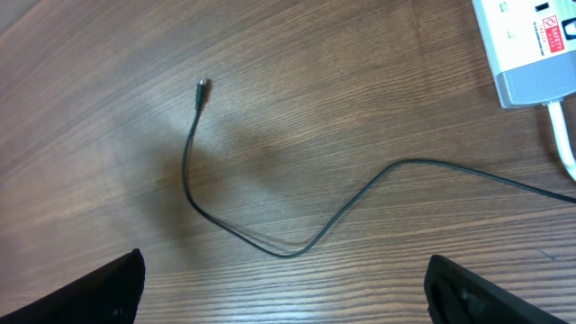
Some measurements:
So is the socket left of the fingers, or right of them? For the socket, it's right.
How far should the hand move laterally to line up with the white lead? Estimate: 224 mm right.
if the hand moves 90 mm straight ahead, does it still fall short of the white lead Yep
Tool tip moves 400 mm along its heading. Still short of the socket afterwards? Nope
